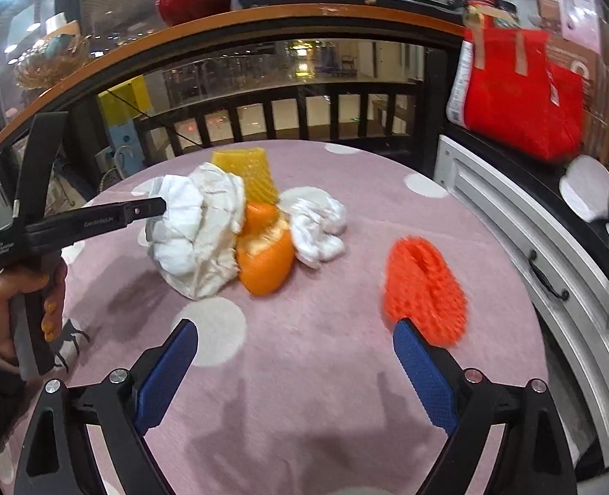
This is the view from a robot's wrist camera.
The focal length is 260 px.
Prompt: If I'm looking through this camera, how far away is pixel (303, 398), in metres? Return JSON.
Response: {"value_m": 0.157}

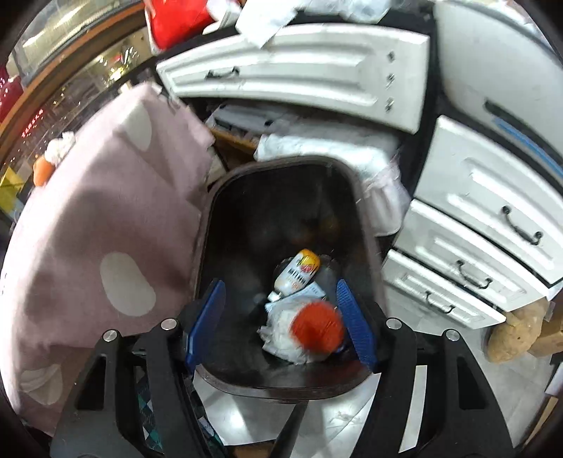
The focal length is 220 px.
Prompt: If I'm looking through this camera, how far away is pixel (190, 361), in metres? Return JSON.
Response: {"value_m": 0.062}

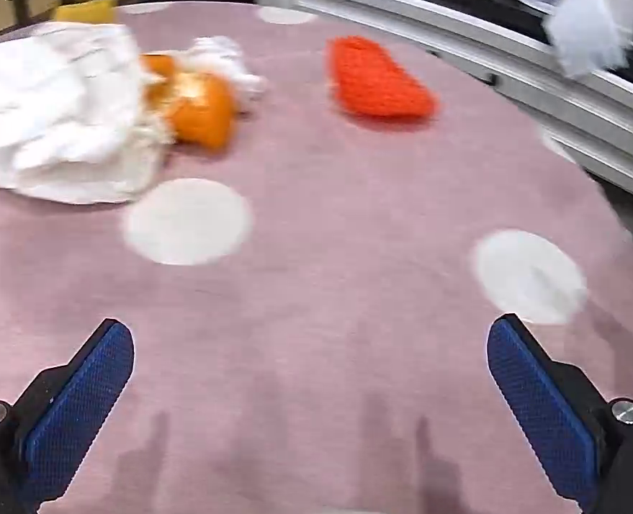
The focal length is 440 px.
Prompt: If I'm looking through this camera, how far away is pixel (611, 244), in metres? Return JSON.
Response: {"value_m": 0.247}

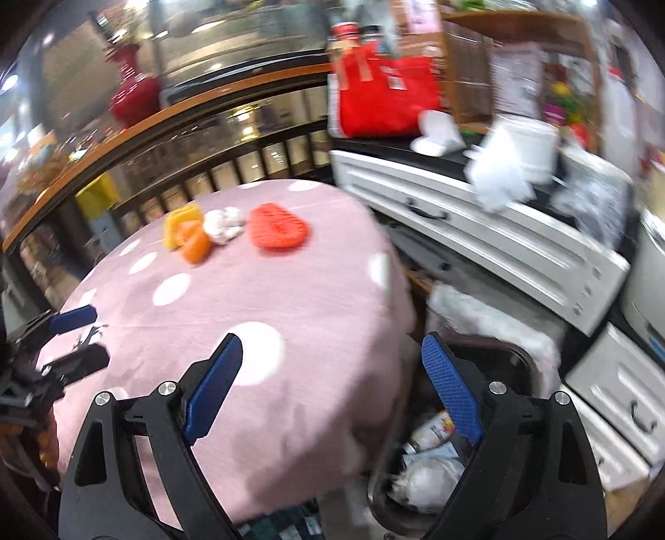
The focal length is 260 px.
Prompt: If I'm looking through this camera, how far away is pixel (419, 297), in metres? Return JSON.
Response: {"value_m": 0.677}

